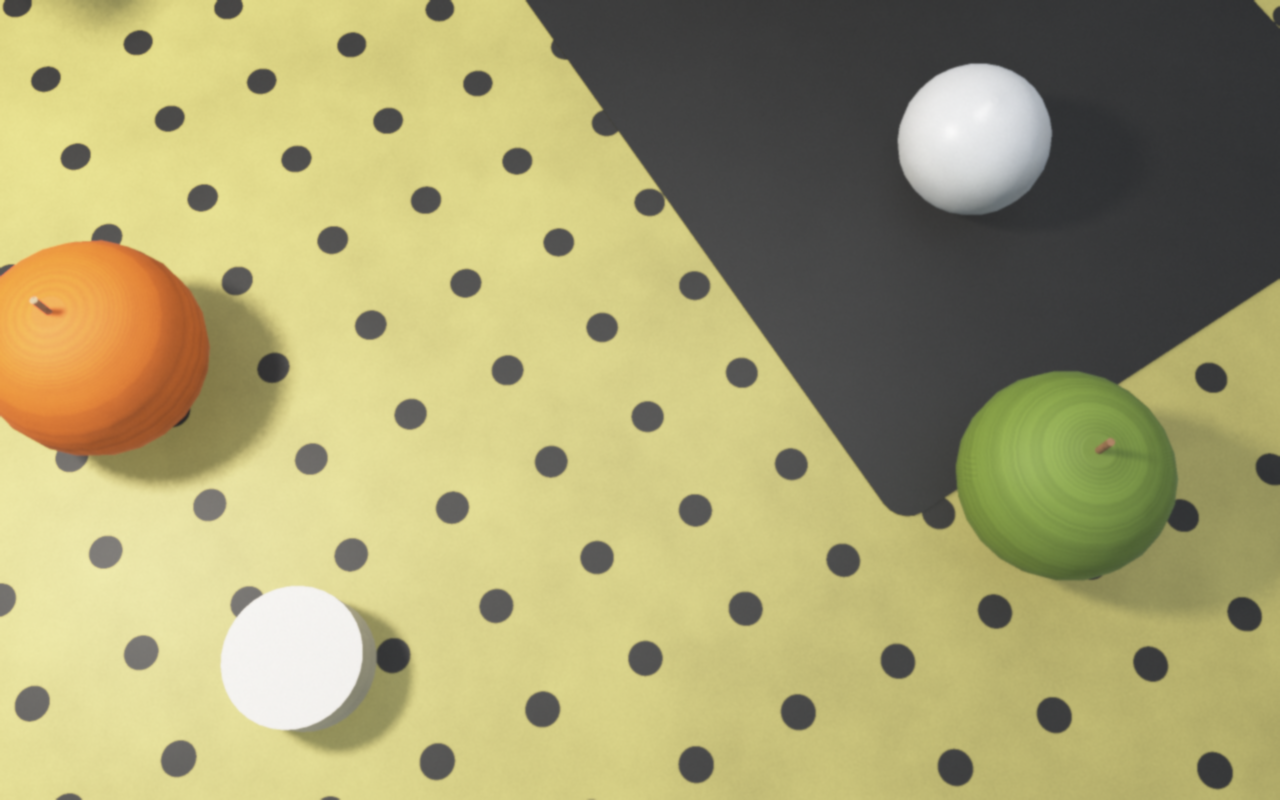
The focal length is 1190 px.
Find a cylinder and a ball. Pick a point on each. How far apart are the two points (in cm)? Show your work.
Cylinder: at (298, 660), depth ≈ 40.4 cm
Ball: at (974, 139), depth ≈ 43.0 cm
Difference in the image plane ≈ 30.0 cm
Depth difference = 43.0 - 40.4 = 2.6 cm
Distance = √(difference in the image plane² + depth difference²) = √(30.0² + 2.6²) = 30.1 cm
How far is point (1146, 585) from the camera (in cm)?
43.5
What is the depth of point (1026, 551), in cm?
39.3
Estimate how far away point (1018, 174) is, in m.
0.437
